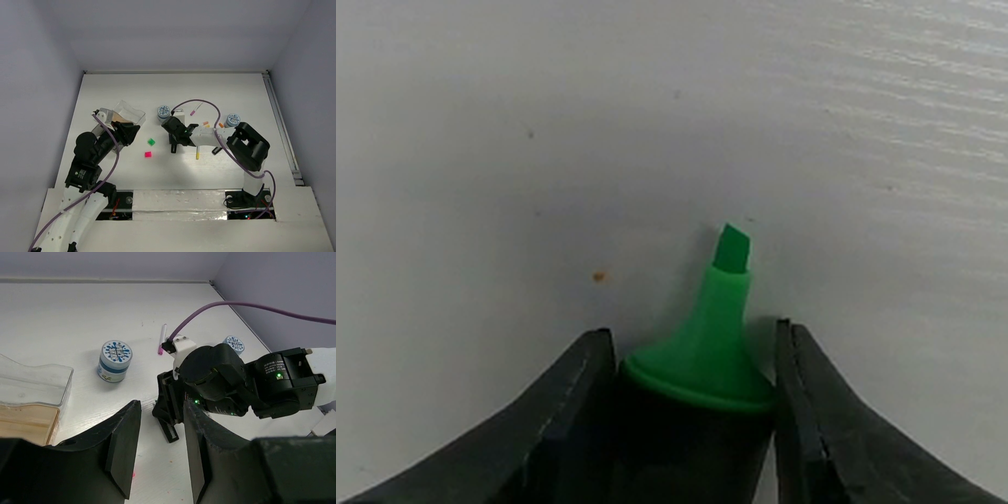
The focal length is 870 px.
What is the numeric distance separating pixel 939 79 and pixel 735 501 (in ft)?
0.252

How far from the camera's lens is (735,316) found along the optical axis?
14.1 cm

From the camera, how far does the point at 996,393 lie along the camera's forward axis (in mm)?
145

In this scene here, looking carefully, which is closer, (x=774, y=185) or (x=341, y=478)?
(x=774, y=185)

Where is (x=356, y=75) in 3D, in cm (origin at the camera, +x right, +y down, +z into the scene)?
(-5.3, -3.0, 15.0)

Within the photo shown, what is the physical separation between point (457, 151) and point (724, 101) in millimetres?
47

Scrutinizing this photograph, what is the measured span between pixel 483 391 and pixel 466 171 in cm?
4.0

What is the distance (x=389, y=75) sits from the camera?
149 mm

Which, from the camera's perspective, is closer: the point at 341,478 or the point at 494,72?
the point at 494,72

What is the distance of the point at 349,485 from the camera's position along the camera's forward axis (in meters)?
0.170

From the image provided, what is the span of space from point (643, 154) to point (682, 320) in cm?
3.0

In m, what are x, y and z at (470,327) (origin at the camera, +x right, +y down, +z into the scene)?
(-0.036, 0.013, 0.158)

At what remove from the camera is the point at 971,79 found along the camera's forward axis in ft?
0.439

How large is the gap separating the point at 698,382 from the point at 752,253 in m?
0.024

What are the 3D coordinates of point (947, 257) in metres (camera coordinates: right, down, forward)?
(0.046, 0.001, 0.141)

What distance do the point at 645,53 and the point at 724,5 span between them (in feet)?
0.049

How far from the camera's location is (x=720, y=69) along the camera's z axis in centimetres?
14.0

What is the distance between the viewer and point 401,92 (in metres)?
0.149

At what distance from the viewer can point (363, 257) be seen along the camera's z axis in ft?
0.518

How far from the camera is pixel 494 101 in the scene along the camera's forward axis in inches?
5.79

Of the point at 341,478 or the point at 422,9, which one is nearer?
the point at 422,9
